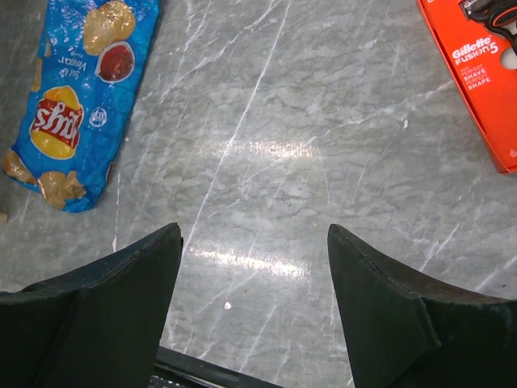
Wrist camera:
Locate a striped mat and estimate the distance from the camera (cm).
The camera can't see the striped mat from here.
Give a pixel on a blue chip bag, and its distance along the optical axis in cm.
x=73, y=105, 41 centimetres
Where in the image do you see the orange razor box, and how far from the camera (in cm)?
x=477, y=73, 26 centimetres
